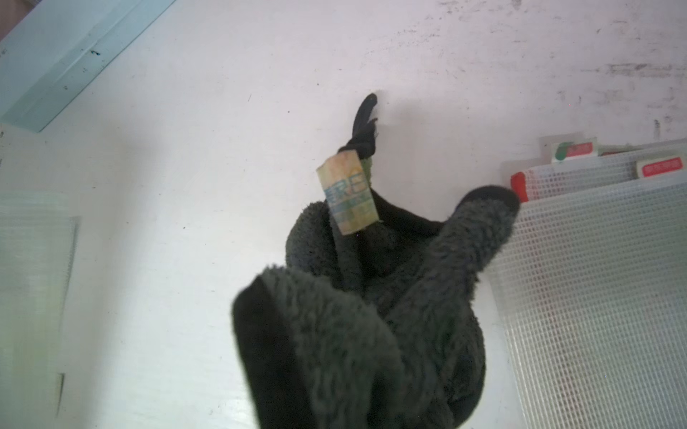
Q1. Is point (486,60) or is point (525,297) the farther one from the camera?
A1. point (486,60)

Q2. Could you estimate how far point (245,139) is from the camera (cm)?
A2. 20.0

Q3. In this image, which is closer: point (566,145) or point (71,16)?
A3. point (566,145)

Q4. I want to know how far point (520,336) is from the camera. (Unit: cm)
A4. 16.1

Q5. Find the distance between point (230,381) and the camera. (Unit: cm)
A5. 17.7

